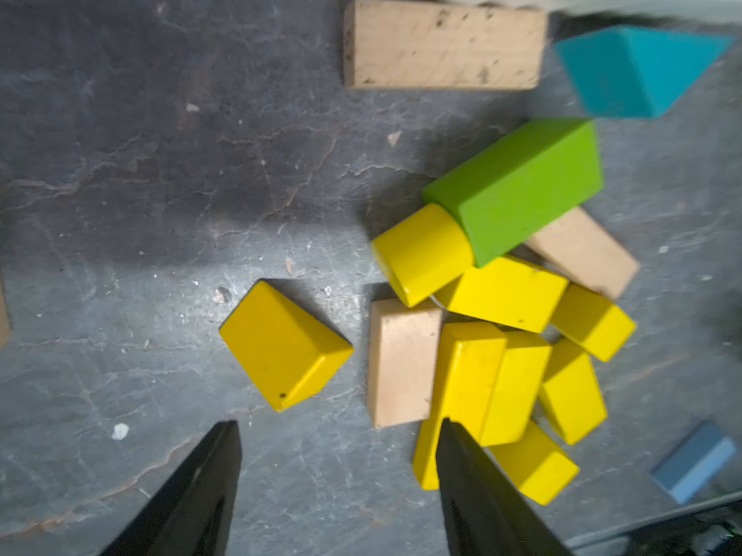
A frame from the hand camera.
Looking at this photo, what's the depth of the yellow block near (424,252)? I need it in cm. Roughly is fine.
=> 13 cm
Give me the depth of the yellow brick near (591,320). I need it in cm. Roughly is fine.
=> 17 cm
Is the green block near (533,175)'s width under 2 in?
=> Yes
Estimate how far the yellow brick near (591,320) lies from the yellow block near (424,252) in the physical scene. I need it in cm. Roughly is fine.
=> 11 cm
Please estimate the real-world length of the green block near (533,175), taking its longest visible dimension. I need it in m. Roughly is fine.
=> 0.06 m
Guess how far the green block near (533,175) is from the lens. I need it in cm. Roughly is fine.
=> 13 cm
